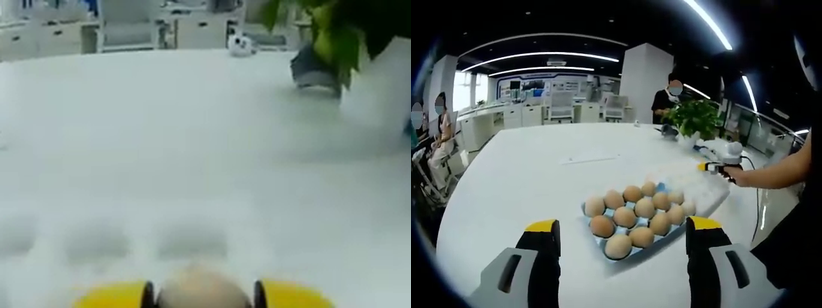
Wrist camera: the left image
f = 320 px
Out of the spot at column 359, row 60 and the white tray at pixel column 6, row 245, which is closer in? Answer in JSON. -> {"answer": "white tray at pixel column 6, row 245"}
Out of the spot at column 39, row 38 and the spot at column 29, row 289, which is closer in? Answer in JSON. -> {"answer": "spot at column 29, row 289"}
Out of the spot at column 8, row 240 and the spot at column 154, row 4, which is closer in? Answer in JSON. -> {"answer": "spot at column 8, row 240"}
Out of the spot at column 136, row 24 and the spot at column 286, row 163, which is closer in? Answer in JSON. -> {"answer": "spot at column 286, row 163"}
